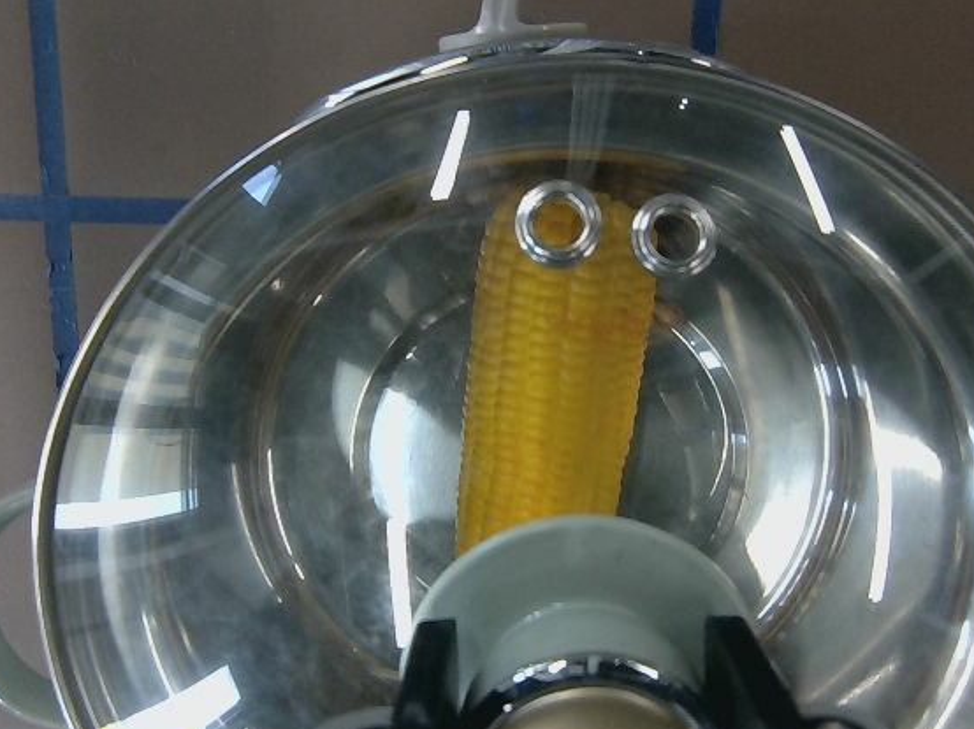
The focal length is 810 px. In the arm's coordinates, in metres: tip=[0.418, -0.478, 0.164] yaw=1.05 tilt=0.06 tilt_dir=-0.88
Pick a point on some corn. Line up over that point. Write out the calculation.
Corn: at (559, 334)
Where the gripper would land: (580, 661)
Error right in the image ≈ -0.002 m
Error up in the image ≈ 0.056 m
Image right, in the arm's axes = (cos(yaw), sin(yaw)) = (cos(1.05), sin(1.05)) = (0.498, 0.867)
Image up, in the arm's axes = (-sin(yaw), cos(yaw)) = (-0.867, 0.498)
Move = error right · image right + error up · image up = -0.002 · (0.498, 0.867) + 0.056 · (-0.867, 0.498) = (-0.050, 0.026) m
Goal = tip + move = (0.418, -0.478) + (-0.050, 0.026) = (0.368, -0.452) m
Length of the move = √((-0.050)² + 0.026²) = 0.056 m
Lined up already (within 0.02 m)? 0.056 ≥ 0.02, so no
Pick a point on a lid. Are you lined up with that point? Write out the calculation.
Lid: at (799, 369)
Where the gripper would land: (580, 661)
Error right in the image ≈ 0.072 m
Error up in the image ≈ 0.040 m
Image right, in the arm's axes = (cos(yaw), sin(yaw)) = (cos(1.05), sin(1.05)) = (0.498, 0.867)
Image up, in the arm's axes = (-sin(yaw), cos(yaw)) = (-0.867, 0.498)
Move = error right · image right + error up · image up = 0.072 · (0.498, 0.867) + 0.040 · (-0.867, 0.498) = (0.001, 0.082) m
Goal = tip + move = (0.418, -0.478) + (0.001, 0.082) = (0.419, -0.396) m
Length of the move = √(0.001² + 0.082²) = 0.082 m
Lined up (within 0.02 m)? 0.082 ≥ 0.02, so no
